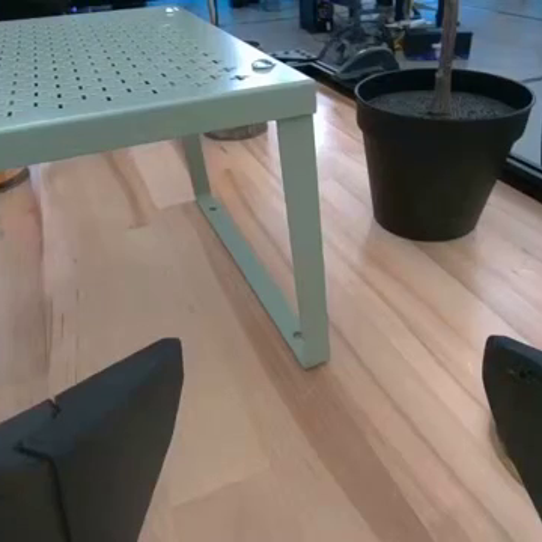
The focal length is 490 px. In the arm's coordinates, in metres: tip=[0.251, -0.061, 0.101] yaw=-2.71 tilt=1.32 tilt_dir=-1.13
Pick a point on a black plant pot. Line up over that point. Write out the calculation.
Black plant pot: pixel (441, 143)
Going straight down, the gripper lands: below the picture
Offset right in the picture: about 0.082 m
Offset up in the picture: about 0.214 m
Picture right, in the arm's axes = (cos(yaw), sin(yaw)) = (cos(-2.71), sin(-2.71)) = (-0.908, -0.418)
Picture up, in the arm's axes = (-sin(yaw), cos(yaw)) = (0.418, -0.908)
Move = offset right * picture right + offset up * picture up = 0.082 * (-0.908, -0.418) + 0.214 * (0.418, -0.908) = (0.015, -0.229) m
New position = tip + move = (0.251, -0.061) + (0.015, -0.229) = (0.266, -0.290) m
Length of the move = sqrt(0.015^2 + (-0.229)^2) = 0.229 m
Lined up before the move (within 0.02 m)? 0.229 >= 0.02, so no
